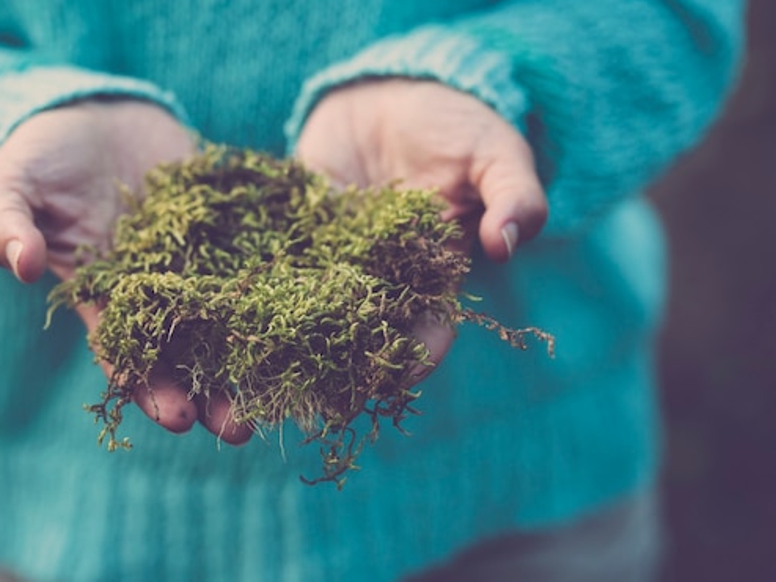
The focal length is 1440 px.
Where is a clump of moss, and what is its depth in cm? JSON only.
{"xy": [272, 296], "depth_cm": 53.7}
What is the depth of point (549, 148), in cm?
60.6
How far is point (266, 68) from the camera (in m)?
0.638
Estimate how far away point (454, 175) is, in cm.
57.5
